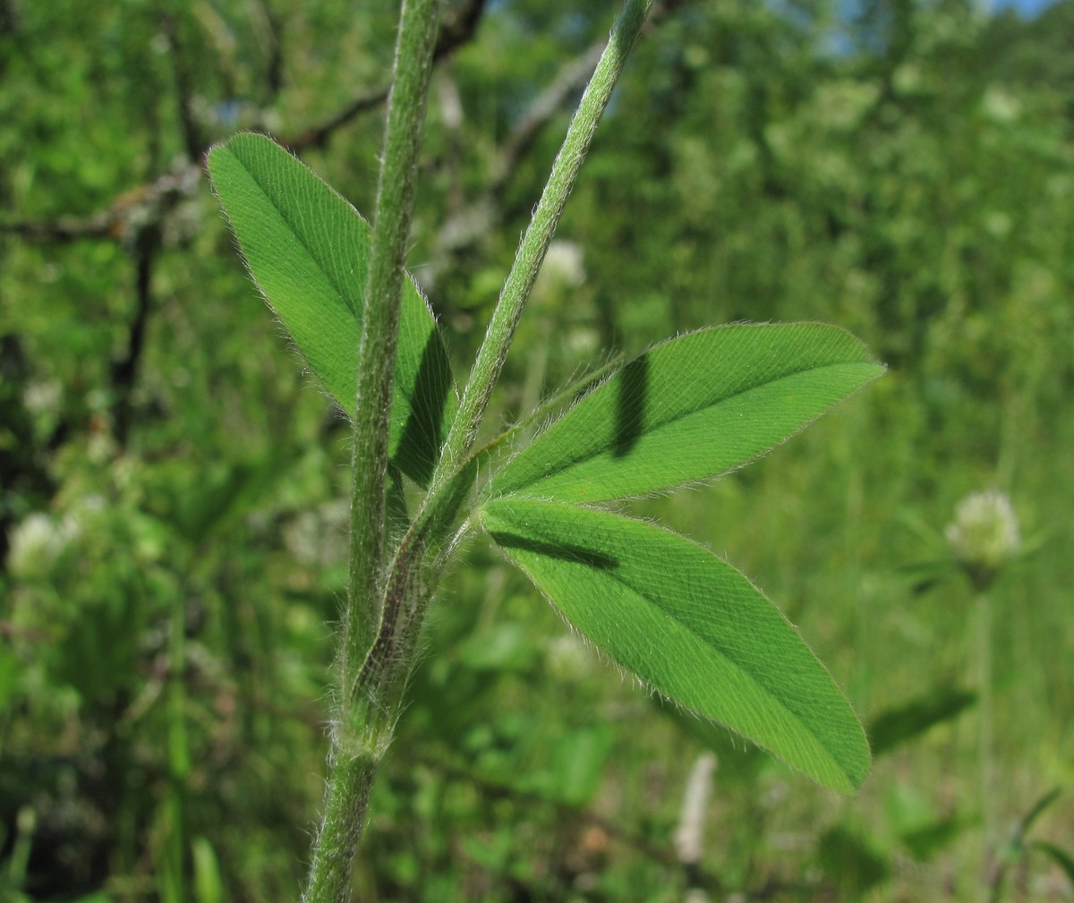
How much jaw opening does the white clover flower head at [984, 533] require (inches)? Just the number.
0.9

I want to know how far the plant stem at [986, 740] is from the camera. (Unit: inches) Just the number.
16.5

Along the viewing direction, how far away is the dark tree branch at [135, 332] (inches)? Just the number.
22.6

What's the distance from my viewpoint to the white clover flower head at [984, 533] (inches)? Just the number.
18.4

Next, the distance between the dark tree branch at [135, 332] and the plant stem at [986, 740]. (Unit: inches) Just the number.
13.5

